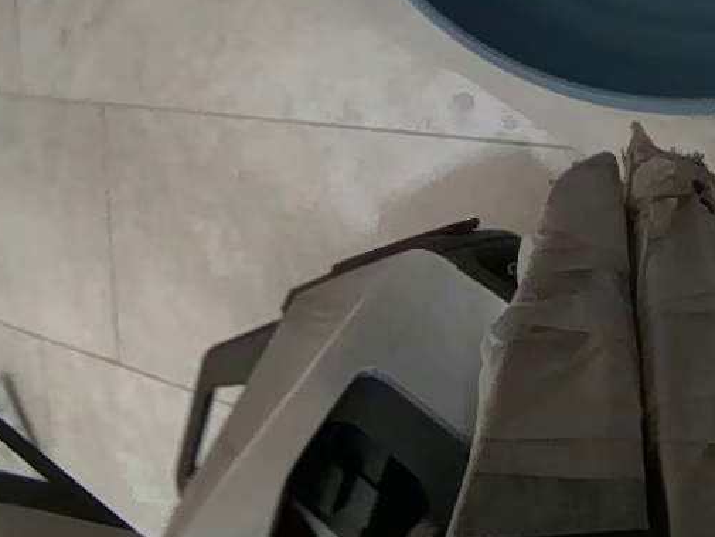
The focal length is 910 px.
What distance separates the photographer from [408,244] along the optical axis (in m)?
0.569

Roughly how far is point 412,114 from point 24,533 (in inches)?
19.74

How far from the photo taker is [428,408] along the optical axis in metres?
0.551

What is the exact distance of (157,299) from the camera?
1.185m

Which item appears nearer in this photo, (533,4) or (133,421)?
(533,4)

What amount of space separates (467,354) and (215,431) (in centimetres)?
28.3

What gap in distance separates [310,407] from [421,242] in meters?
0.141

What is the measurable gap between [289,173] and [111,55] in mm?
324

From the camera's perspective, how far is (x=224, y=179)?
105.4 cm

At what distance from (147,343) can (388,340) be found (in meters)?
0.707

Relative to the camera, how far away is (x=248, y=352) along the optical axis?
0.711 meters

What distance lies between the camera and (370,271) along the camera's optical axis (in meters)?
0.581

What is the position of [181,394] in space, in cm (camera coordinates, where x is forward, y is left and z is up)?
(118.9, 20.6, -15.3)

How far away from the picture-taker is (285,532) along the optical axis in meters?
0.685

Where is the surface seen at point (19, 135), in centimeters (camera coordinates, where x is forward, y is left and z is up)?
(134.0, 44.5, 18.2)

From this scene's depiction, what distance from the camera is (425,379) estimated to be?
0.550 meters

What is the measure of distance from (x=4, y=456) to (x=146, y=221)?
67.0 cm

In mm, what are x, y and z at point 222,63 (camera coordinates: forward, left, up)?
(1022, 140, 221)

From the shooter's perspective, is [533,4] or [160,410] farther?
[160,410]

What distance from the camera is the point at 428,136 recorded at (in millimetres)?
839
